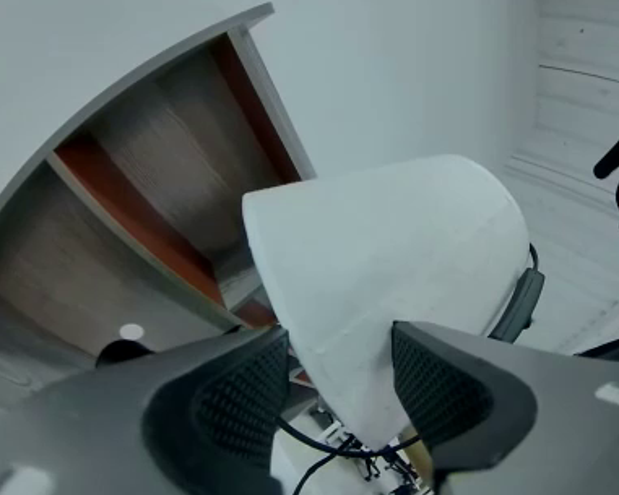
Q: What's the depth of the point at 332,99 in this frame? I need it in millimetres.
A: The point at 332,99 sits about 426 millimetres away.
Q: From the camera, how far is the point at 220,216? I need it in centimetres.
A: 43.6 centimetres, roughly.
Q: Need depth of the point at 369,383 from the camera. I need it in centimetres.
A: That's 10.1 centimetres.
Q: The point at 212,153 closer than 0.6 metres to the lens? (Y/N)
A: Y
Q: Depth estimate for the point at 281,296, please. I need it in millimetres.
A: 99 millimetres or so.
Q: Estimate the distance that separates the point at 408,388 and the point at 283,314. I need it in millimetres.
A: I'd say 57 millimetres.
